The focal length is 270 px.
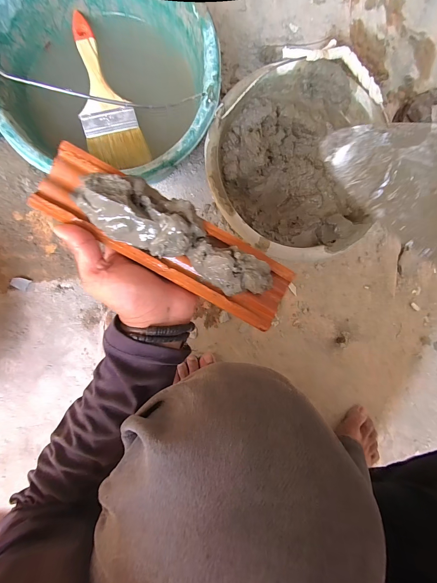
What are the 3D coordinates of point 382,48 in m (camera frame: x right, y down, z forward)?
(0.328, -0.486, 0.529)

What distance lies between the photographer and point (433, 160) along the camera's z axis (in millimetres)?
175

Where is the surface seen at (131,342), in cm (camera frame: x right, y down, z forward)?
(-7.1, 4.1, 21.8)

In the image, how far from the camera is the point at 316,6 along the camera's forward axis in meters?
0.517

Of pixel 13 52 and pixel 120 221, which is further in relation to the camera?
pixel 13 52

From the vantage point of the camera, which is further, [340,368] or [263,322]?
[340,368]

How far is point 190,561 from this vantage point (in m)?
0.095

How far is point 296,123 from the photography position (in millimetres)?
367

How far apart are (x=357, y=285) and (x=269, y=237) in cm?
27.1

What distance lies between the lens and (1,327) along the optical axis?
17.67 inches

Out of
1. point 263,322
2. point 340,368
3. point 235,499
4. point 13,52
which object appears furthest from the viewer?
point 340,368

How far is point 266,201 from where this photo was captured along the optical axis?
0.379 metres

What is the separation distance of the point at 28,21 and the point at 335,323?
0.633 meters

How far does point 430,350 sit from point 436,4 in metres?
0.713

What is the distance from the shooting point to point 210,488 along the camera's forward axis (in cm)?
10.4

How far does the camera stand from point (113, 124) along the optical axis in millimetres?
359

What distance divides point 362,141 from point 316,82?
23.9cm

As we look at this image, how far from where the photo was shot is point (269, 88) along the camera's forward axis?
1.146 feet

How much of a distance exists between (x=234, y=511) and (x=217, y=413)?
1.40 inches

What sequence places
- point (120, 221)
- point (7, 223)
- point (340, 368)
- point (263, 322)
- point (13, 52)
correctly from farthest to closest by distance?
point (340, 368) > point (7, 223) > point (13, 52) > point (263, 322) > point (120, 221)

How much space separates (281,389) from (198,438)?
50mm

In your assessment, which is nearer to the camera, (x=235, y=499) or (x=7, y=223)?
(x=235, y=499)

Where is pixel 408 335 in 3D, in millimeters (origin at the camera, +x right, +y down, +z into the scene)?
(384, 89, 535)
